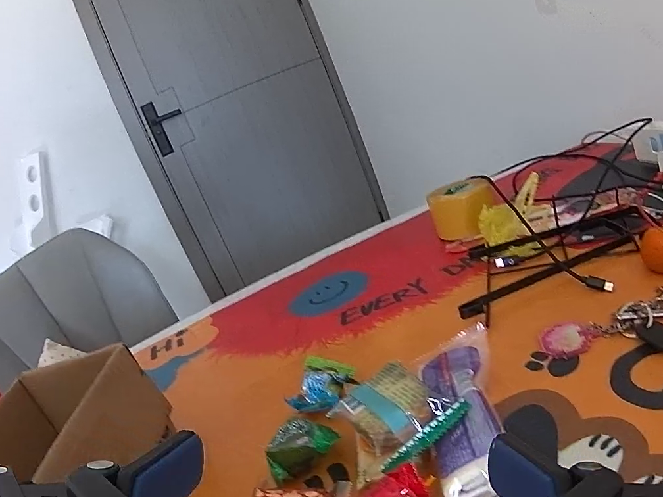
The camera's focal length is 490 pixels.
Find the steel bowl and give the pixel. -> Steel bowl not visible
Give the pixel coordinates of the open cardboard box. -> x=79, y=411
Point to an orange fruit. -> x=662, y=251
Point to a blue-green packet. -> x=319, y=388
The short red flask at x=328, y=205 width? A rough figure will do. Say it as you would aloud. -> Not in view
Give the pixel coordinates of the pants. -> Not in this picture
